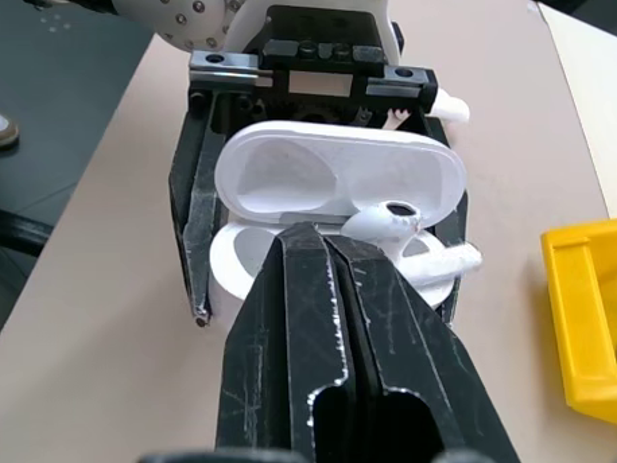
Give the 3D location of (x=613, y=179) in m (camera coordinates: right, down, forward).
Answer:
(0.269, -0.046, 0.479)

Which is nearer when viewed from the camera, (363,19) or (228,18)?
(363,19)

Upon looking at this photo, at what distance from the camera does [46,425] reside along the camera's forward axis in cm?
21.8

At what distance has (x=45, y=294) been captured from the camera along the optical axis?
9.70 inches

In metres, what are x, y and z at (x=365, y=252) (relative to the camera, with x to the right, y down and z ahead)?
(0.009, 0.003, 0.085)

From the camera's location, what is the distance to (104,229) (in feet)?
0.91

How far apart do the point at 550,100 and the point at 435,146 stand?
1.547 feet

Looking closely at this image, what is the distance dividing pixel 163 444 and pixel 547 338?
0.779 ft

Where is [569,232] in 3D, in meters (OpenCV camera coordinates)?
(0.168, 0.000, 0.351)

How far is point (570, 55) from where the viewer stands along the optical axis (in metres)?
0.61

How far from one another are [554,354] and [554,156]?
203 mm

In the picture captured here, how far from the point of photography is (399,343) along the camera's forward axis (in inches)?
2.53

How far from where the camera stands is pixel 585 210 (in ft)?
1.42

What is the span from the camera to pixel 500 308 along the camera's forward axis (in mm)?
338

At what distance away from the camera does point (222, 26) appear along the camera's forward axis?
24.2 cm

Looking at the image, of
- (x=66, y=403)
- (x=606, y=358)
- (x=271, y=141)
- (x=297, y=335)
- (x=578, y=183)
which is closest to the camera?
(x=297, y=335)

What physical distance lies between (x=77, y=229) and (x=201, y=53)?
15.2 cm

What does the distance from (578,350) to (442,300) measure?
21.9cm

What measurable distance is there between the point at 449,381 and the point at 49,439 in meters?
0.21

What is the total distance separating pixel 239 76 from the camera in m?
0.15

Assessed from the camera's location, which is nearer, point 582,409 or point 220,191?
point 220,191

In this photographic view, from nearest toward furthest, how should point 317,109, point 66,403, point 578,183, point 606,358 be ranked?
point 317,109
point 66,403
point 606,358
point 578,183

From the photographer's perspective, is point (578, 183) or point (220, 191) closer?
point (220, 191)
